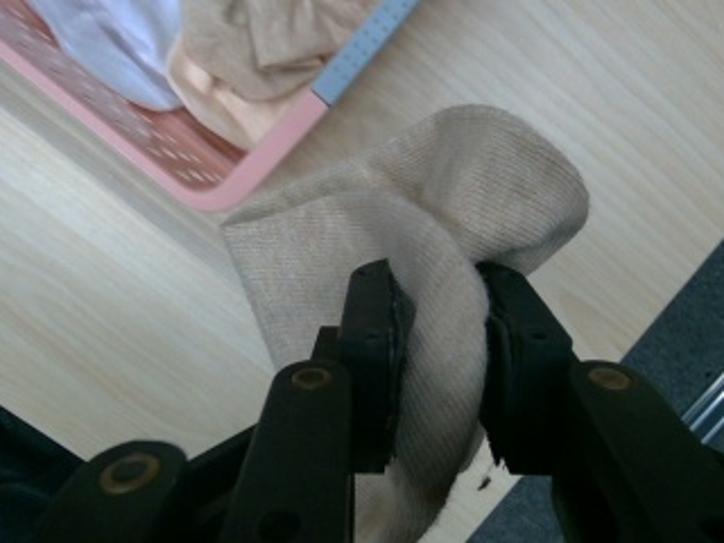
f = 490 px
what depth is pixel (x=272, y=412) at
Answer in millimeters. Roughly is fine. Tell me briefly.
The picture puts pixel (x=272, y=412) at a depth of 64 mm.
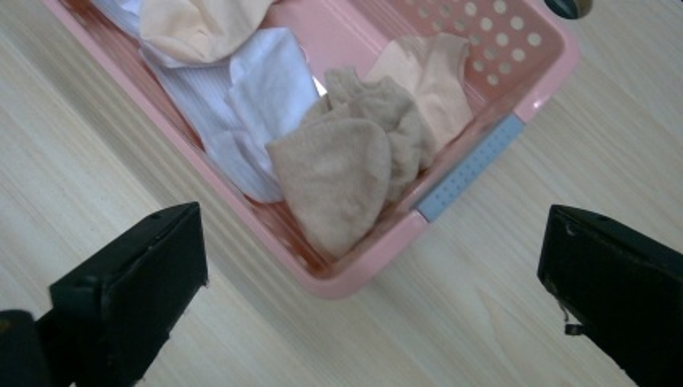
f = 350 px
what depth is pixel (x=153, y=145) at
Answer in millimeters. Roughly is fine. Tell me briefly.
The picture puts pixel (x=153, y=145) at a depth of 251 mm.
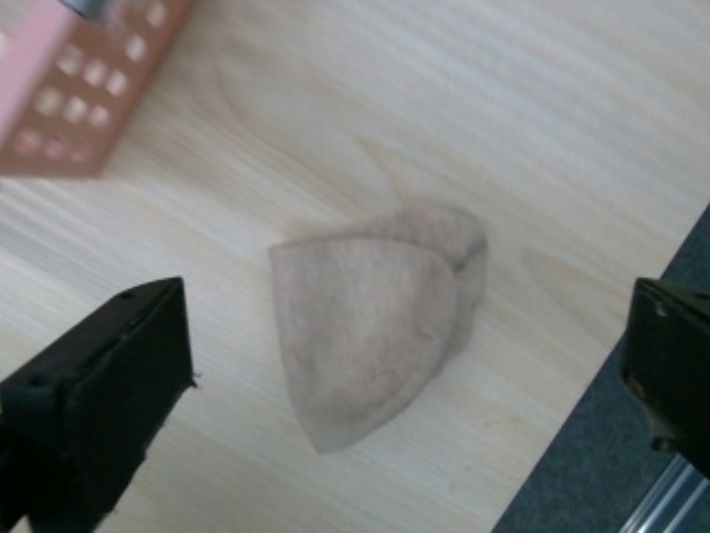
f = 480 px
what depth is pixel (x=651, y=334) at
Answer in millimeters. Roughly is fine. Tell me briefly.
The picture puts pixel (x=651, y=334) at a depth of 80 mm.
